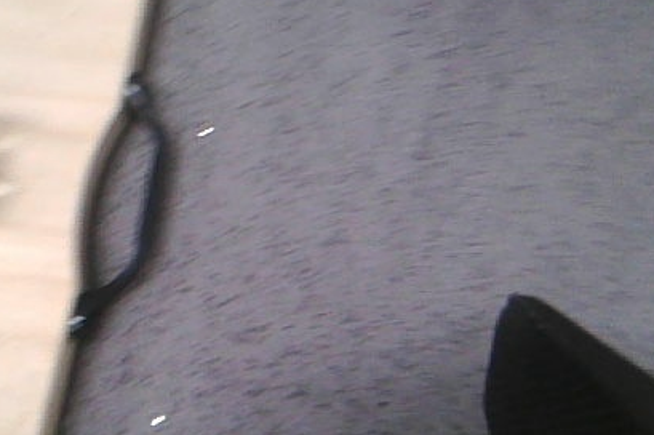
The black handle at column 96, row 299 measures 29mm across.
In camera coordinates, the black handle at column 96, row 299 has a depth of 288mm.
